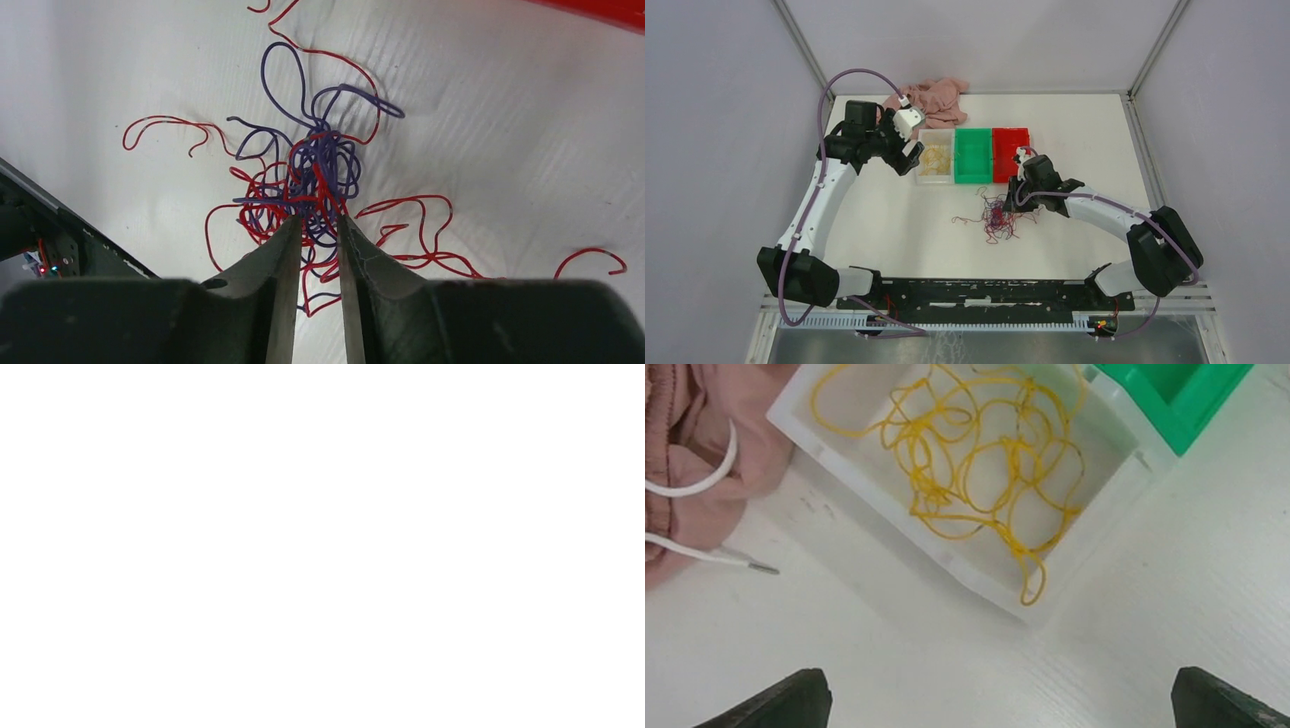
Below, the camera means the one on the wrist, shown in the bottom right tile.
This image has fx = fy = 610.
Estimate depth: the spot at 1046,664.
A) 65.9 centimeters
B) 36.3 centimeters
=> B)
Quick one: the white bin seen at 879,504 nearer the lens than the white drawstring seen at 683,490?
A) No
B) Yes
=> B)
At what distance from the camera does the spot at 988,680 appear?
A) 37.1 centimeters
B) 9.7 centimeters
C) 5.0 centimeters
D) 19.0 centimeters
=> A)
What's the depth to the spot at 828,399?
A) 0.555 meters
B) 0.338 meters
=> B)
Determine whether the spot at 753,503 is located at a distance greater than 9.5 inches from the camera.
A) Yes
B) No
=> A)
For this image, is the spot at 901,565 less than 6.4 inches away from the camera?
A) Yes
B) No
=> B)
